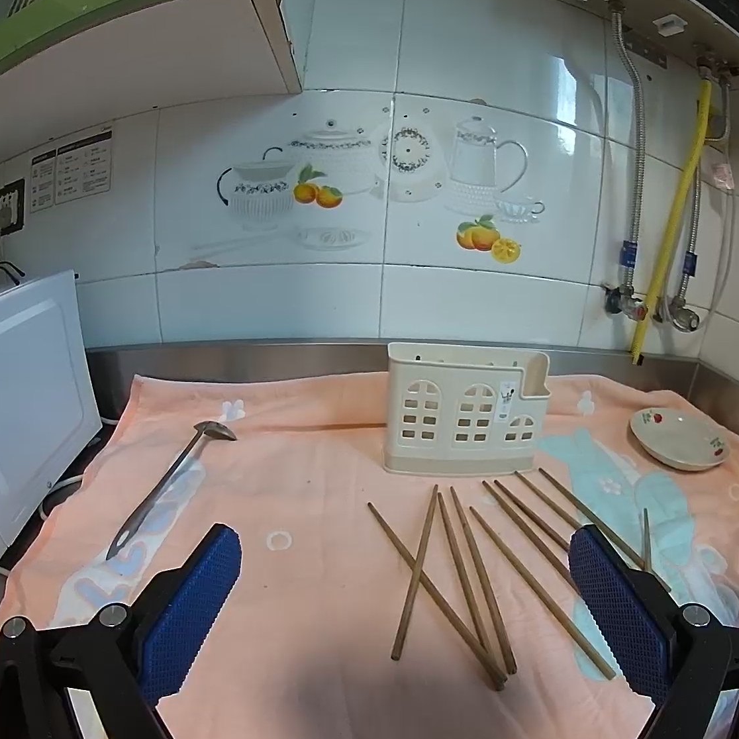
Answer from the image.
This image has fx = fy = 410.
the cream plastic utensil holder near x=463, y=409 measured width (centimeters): 19.1
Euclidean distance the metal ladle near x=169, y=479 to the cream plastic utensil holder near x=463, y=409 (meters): 0.346
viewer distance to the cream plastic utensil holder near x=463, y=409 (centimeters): 44.9
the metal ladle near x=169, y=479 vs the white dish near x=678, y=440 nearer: metal ladle
